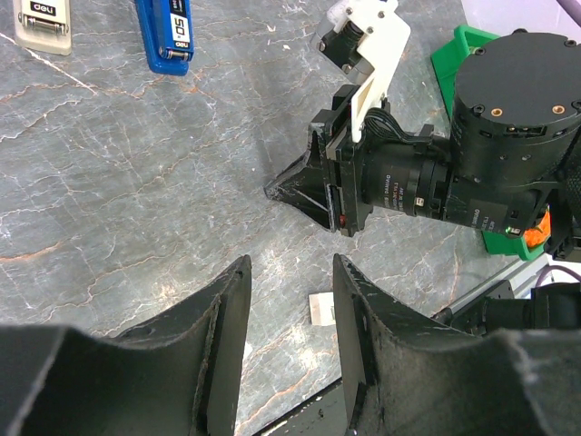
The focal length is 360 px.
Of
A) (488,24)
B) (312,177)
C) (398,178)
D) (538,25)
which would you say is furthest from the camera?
(488,24)

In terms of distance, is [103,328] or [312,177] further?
[312,177]

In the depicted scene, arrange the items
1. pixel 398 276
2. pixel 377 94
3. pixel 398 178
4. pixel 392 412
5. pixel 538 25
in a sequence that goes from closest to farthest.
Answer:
pixel 392 412, pixel 377 94, pixel 398 178, pixel 398 276, pixel 538 25

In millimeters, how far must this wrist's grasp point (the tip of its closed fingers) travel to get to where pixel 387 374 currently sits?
90

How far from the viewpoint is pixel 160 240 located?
27.3cm

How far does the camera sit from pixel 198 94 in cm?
31.6

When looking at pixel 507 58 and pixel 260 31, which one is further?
pixel 260 31

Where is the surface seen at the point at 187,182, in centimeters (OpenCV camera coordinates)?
(-9.0, -3.1, 29.5)

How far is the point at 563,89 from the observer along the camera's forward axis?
0.145m

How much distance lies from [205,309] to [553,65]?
0.171m

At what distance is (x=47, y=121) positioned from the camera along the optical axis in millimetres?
242

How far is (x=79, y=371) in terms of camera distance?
0.036m

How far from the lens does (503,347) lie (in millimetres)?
34

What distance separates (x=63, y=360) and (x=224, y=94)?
0.329m

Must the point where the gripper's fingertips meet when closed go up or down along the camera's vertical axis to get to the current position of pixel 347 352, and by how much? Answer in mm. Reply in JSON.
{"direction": "down", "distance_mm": 20}

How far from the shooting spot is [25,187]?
9.00 inches

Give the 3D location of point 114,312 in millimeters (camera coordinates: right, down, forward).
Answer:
(-126, 65, 246)

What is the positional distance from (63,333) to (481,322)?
0.559 meters

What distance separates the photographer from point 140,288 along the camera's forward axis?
25.8cm

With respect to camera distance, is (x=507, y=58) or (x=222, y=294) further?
(x=507, y=58)

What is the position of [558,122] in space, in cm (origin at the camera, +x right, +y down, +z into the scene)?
(10.6, -3.9, 14.2)

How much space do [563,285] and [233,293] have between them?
47.1 cm

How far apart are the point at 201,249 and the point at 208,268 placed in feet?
0.054

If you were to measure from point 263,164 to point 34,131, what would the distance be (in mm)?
180

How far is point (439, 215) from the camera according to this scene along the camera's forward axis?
23.4cm

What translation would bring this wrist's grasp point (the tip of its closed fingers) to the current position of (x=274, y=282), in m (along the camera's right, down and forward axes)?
(-0.018, 0.038, 0.178)

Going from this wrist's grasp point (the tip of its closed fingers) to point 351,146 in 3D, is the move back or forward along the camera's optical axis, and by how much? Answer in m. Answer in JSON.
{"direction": "forward", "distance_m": 0.071}
